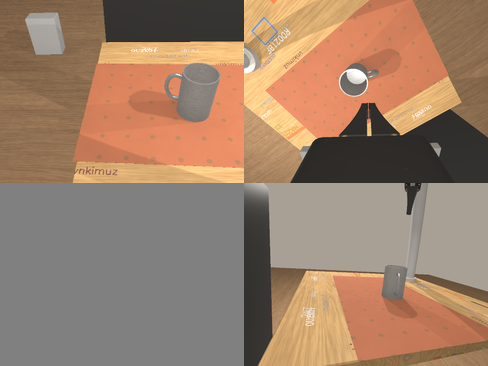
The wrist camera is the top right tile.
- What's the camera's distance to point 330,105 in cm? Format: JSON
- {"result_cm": 47.2}
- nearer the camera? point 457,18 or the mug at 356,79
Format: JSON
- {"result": "mug at 356,79"}
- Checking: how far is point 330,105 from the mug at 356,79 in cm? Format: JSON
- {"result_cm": 14.8}
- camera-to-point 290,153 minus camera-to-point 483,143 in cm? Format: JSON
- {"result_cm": 104.5}
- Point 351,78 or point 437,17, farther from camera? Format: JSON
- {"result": "point 437,17"}
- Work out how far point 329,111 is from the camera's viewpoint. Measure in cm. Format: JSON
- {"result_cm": 48.1}
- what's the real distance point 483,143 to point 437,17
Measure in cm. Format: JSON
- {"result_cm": 96.2}
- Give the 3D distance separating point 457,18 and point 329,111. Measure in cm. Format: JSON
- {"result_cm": 123.2}
